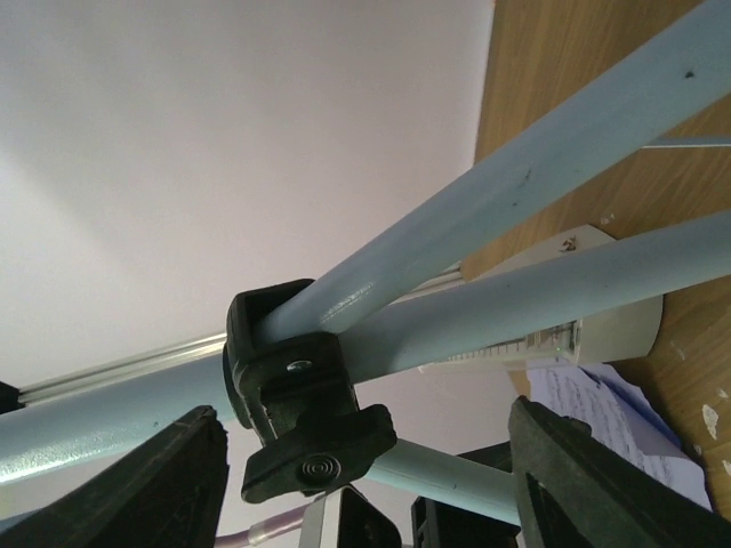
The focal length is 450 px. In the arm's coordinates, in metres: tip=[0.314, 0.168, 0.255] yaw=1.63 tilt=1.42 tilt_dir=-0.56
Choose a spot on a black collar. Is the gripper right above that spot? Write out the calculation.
Black collar: at (304, 400)
Spot straight below the gripper: (369, 429)
Offset right in the image ≈ -0.009 m
Offset up in the image ≈ -0.012 m, ignoring height (the point only appears above the landing spot because of the viewpoint)
Image right, in the arm's axes = (cos(yaw), sin(yaw)) = (cos(1.63), sin(1.63)) = (-0.059, 0.998)
Image up, in the arm's axes = (-sin(yaw), cos(yaw)) = (-0.998, -0.059)
Move = offset right × image right + offset up × image up = -0.009 × (-0.059, 0.998) + (-0.012) × (-0.998, -0.059) = (0.013, -0.008) m
Target = tip + move = (0.314, 0.168) + (0.013, -0.008) = (0.327, 0.160) m
Length of the move = √(0.013² + (-0.008)²) = 0.015 m
Lined up (within 0.02 m)? 0.015 < 0.02, so yes
